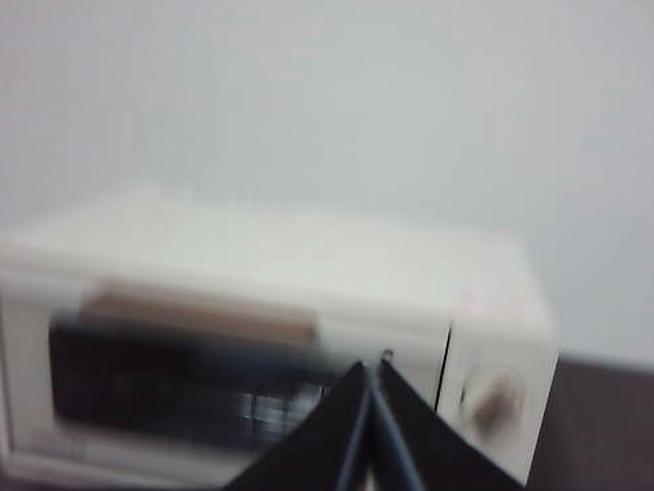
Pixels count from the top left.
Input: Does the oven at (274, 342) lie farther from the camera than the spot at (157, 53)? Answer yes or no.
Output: no
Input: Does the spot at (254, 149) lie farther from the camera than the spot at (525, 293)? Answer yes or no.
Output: yes
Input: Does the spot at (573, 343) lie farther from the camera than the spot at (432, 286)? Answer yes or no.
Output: yes
